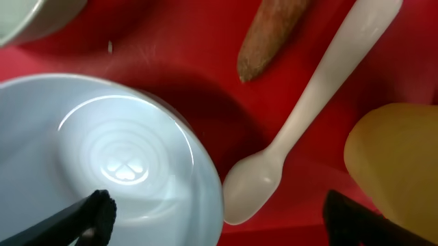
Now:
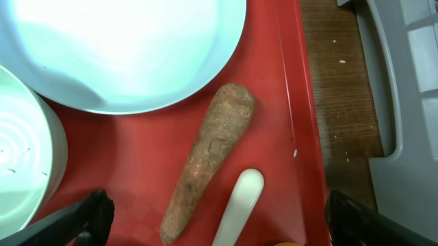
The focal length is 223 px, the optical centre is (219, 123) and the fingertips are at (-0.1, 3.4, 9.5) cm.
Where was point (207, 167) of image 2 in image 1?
out of view
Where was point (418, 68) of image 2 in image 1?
out of view
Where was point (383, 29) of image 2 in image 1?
out of view
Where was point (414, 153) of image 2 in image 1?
out of view
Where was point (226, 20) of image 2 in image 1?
out of view
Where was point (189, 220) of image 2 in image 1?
[283, 44]
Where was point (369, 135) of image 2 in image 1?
out of view
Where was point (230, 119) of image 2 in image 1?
out of view
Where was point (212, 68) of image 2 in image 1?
out of view
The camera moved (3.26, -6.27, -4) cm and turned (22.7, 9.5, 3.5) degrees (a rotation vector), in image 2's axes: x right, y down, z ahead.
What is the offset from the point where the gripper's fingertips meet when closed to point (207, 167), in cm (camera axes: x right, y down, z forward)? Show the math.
Match in image 1: out of view, so can't triangulate
Estimated depth ≈ 15.5 cm
Right of the camera = (x - centre x) · depth / focal length = (207 - 219) · 15.5 / 223 = -0.8 cm
Down from the camera = (y - centre y) · depth / focal length = (167 - 123) · 15.5 / 223 = 3.1 cm
From the fingertips = (right, down, depth) - fingertips = (-0.8, 3.1, 15.5) - (-0.1, 3.4, 9.5) = (-0.7, -0.3, 6.0) cm
Between the fingers? no
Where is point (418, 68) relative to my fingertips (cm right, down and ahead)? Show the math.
Match in image 1: out of view, so can't triangulate
Estimated depth ≈ 16.5 cm
Right of the camera ≈ 15.0 cm
Down from the camera ≈ -4.1 cm
From the fingertips = (right, down, depth) - fingertips = (15.0, -4.1, 16.5) - (-0.1, 3.4, 9.5) = (15.1, -7.5, 7.0) cm
Between the fingers? no
